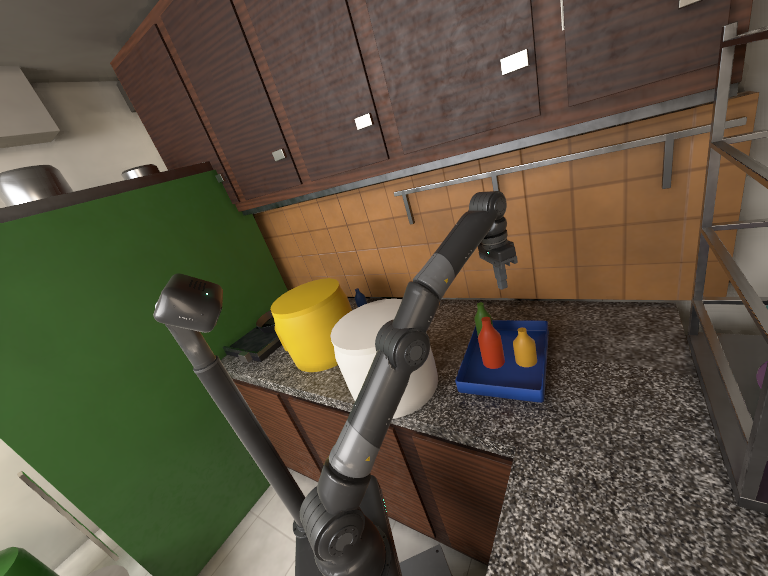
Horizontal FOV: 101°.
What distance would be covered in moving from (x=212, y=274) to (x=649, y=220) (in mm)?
1957

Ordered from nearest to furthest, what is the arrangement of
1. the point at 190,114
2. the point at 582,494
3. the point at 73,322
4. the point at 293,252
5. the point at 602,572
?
1. the point at 602,572
2. the point at 582,494
3. the point at 73,322
4. the point at 190,114
5. the point at 293,252

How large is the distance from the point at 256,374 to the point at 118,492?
2.475 ft

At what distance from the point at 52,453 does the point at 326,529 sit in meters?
1.326

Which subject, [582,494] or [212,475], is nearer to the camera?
[582,494]

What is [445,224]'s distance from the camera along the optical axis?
4.683 ft

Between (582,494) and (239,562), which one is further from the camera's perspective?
(239,562)

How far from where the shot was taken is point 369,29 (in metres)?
1.046

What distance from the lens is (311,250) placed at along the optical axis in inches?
77.45

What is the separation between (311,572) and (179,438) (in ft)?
3.874

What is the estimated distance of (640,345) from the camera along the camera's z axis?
1.019 m

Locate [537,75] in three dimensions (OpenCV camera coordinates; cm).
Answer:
(42.6, -59.0, 88.4)

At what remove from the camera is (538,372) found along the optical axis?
103.7cm

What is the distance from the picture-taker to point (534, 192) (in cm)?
118.3

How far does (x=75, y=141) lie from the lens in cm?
204.6

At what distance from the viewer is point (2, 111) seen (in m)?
1.645

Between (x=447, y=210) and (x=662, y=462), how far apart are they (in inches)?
41.46

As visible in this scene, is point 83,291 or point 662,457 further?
point 83,291

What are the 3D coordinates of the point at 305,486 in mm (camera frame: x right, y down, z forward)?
(-484, 1224, 1964)

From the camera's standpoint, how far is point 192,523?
1.661 m

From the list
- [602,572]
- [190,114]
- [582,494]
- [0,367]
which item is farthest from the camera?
[190,114]

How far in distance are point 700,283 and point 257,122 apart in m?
1.734

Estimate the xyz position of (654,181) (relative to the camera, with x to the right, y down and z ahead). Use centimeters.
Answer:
(84.6, -33.3, 99.7)
